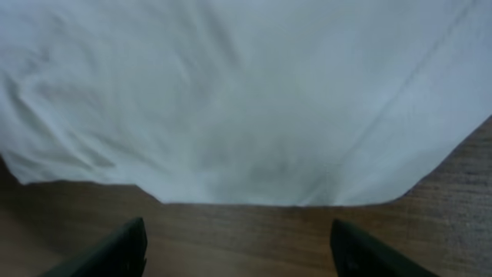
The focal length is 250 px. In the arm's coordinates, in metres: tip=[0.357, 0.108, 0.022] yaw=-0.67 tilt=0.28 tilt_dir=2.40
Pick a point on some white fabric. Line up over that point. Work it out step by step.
White fabric: at (270, 102)
Spot straight below the gripper: (262, 181)
Offset right in the image ≈ 0.002 m
Offset up in the image ≈ 0.041 m
Image right, in the arm's axes = (cos(yaw), sin(yaw)) = (cos(-0.67), sin(-0.67)) = (0.784, -0.621)
Image up, in the arm's axes = (-sin(yaw), cos(yaw)) = (0.621, 0.784)
Move = offset right × image right + offset up × image up = 0.002 × (0.784, -0.621) + 0.041 × (0.621, 0.784) = (0.027, 0.031) m
Goal = tip + move = (0.357, 0.108) + (0.027, 0.031) = (0.384, 0.139) m
Length of the move = √(0.027² + 0.031²) = 0.041 m
Already lined up (within 0.02 m)? 0.041 ≥ 0.02, so no
